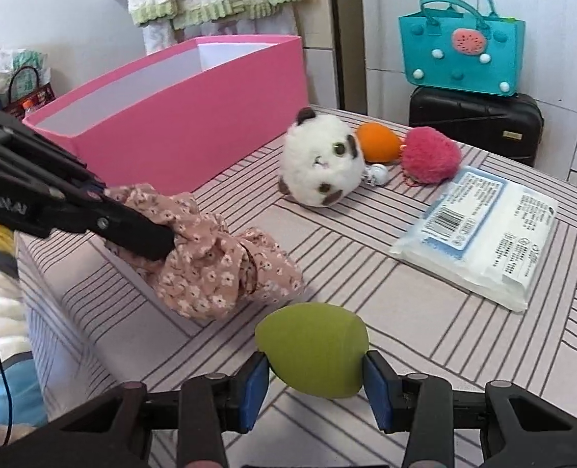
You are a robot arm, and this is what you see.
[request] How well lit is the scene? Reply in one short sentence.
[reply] The scene is evenly and brightly lit.
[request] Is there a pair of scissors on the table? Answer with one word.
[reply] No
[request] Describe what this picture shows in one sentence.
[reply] Black grippers hold a green rounded object and a piece of floral pink fabric over a striped tabletop, with a pink bin, a teal bag, a plastic packet and small fuzzy items around them.
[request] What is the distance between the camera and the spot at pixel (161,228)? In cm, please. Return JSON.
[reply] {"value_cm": 17.4}
